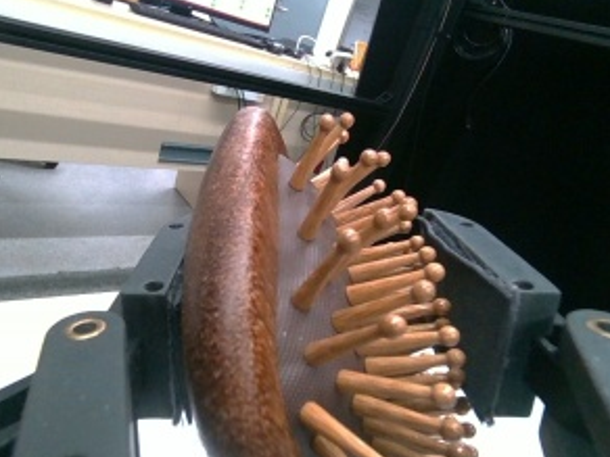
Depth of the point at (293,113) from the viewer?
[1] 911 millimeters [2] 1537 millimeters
2
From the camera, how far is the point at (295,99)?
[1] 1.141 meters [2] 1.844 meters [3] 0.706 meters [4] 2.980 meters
1
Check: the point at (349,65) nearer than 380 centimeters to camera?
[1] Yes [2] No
1
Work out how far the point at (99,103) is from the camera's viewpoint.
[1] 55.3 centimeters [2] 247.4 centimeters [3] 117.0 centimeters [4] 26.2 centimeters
3
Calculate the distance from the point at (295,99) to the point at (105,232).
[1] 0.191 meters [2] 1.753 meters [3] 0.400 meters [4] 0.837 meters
4
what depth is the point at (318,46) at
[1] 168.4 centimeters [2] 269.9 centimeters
1
